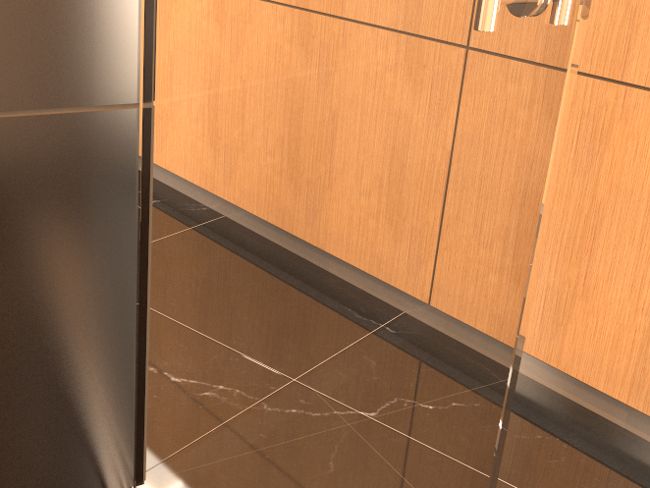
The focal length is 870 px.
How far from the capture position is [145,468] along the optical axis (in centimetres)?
189

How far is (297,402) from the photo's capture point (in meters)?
1.43

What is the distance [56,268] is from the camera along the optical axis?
65.0 inches

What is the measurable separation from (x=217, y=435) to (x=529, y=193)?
86 cm

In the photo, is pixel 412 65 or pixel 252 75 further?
pixel 252 75

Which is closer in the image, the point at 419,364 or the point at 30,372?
the point at 419,364

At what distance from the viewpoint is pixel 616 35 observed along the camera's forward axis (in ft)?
7.18

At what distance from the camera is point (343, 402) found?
1347 millimetres

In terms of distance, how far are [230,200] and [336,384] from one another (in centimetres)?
35

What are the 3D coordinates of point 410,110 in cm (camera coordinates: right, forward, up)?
(11, 113, 17)

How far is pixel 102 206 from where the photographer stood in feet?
5.43

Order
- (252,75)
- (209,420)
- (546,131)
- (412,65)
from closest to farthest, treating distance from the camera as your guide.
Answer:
(546,131) → (412,65) → (252,75) → (209,420)

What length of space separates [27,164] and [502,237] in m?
0.90

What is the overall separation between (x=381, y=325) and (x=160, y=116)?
60cm

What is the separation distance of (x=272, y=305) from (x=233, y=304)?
11 centimetres

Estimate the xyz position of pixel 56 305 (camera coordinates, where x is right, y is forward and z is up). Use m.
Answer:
(-0.53, 1.68, -0.12)

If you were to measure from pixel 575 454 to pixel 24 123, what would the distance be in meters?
1.64

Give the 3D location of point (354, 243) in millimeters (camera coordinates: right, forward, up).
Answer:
(43, 1255, 2)

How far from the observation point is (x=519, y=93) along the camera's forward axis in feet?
3.29

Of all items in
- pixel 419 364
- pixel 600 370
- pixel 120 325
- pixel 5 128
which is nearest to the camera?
pixel 419 364

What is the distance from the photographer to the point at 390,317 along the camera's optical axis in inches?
48.6

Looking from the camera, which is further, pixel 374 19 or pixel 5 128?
pixel 5 128

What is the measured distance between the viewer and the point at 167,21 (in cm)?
149
